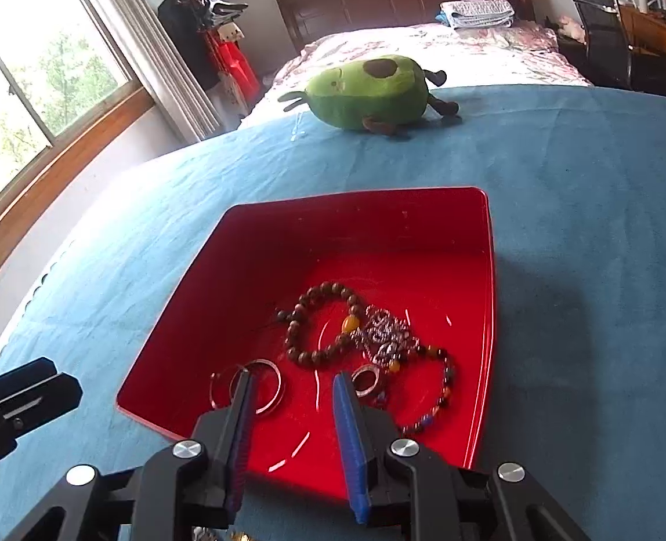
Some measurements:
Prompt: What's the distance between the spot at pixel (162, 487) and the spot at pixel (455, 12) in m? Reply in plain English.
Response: The direct distance between the spot at pixel (162, 487) and the spot at pixel (455, 12) works out to 2.383 m.

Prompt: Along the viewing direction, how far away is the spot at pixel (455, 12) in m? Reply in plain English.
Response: The photo places the spot at pixel (455, 12) at a depth of 1.634 m.

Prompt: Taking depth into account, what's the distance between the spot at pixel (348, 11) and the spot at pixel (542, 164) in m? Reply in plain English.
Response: The estimated distance from the spot at pixel (542, 164) to the spot at pixel (348, 11) is 2.451 m.

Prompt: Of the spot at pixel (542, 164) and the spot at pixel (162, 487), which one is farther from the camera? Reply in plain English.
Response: In terms of distance to the camera, between the spot at pixel (162, 487) and the spot at pixel (542, 164) the larger belongs to the spot at pixel (542, 164).

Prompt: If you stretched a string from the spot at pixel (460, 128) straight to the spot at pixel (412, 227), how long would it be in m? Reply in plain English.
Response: The spot at pixel (412, 227) lies at a distance from the spot at pixel (460, 128) of about 0.234 m.

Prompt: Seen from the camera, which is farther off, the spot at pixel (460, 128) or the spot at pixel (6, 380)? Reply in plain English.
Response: Between the spot at pixel (460, 128) and the spot at pixel (6, 380), the more distant from the lens is the spot at pixel (460, 128).

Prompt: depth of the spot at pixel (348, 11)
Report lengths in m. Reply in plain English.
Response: The distance from the camera to the spot at pixel (348, 11) comes out to 2.073 m.

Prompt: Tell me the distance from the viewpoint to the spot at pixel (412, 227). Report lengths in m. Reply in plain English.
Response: Seen from the camera, the spot at pixel (412, 227) lies at a depth of 0.307 m.

